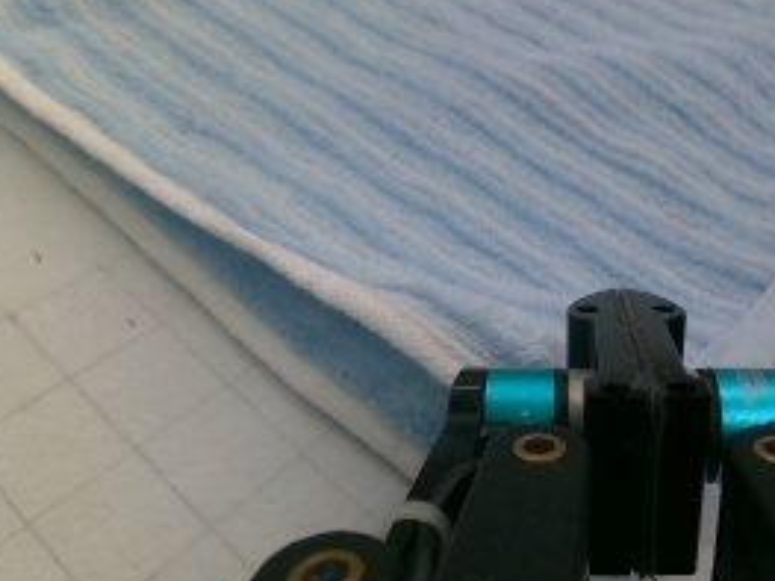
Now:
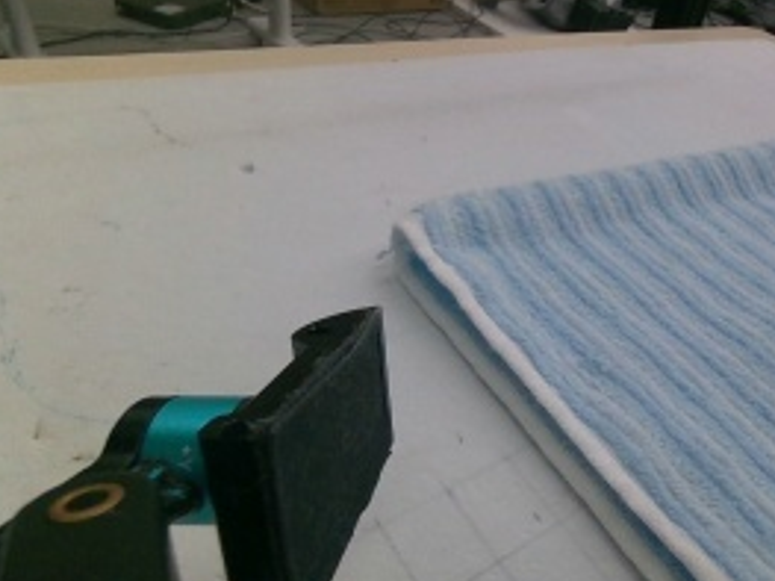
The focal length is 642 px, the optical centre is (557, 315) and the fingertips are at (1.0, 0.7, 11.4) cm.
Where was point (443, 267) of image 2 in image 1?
out of view
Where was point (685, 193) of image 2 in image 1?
out of view
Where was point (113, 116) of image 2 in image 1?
out of view
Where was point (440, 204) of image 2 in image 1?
out of view
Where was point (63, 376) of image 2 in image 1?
out of view
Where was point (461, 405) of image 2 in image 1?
[39, 218]
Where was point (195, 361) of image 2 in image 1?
out of view
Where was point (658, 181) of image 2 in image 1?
out of view
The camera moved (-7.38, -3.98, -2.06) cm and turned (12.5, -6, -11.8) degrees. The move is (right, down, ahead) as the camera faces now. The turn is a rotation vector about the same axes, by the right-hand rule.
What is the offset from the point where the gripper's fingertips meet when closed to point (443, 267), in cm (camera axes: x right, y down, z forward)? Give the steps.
In image 1: out of view, so can't triangulate
Estimated depth: about 22.1 cm
Right of the camera = (x - centre x) * depth / focal length = (443 - 557) * 22.1 / 642 = -3.9 cm
Down from the camera = (y - centre y) * depth / focal length = (267 - 315) * 22.1 / 642 = -1.7 cm
Offset = (right, down, depth) - fingertips = (-3.9, -1.7, 22.1) - (1.0, 0.7, 11.4) = (-4.9, -2.4, 10.7) cm
Between the fingers? no
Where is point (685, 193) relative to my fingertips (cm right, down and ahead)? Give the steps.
In image 1: out of view, so can't triangulate
Estimated depth: about 31.2 cm
Right of the camera = (x - centre x) * depth / focal length = (685 - 557) * 31.2 / 642 = 6.2 cm
Down from the camera = (y - centre y) * depth / focal length = (193 - 315) * 31.2 / 642 = -5.9 cm
Offset = (right, down, depth) - fingertips = (6.2, -5.9, 31.2) - (1.0, 0.7, 11.4) = (5.2, -6.6, 19.8) cm
Between the fingers? no
